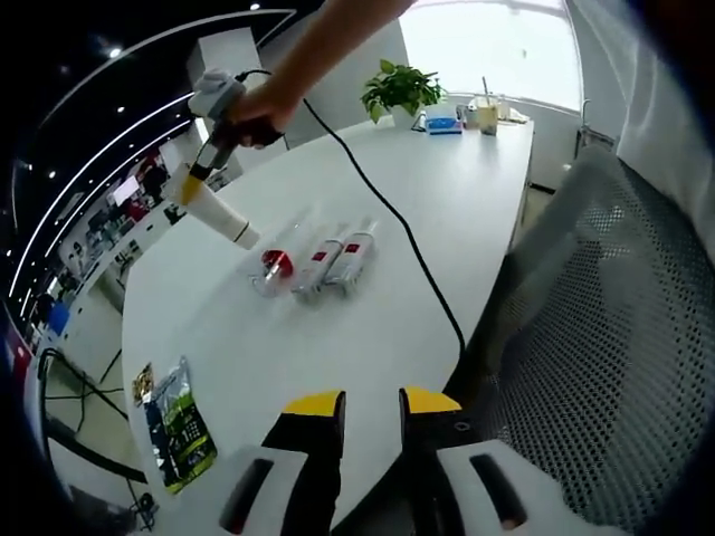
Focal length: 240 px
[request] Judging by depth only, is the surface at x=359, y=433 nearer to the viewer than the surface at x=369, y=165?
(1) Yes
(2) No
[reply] 1
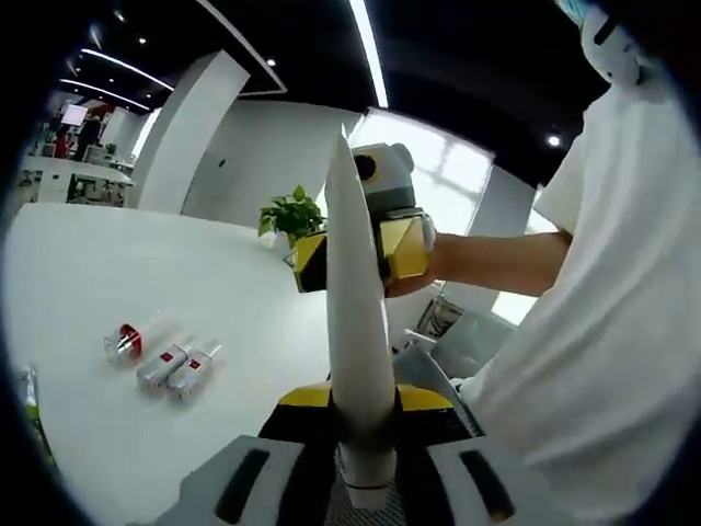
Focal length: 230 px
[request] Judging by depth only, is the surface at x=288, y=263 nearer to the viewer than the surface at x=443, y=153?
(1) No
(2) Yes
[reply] 2
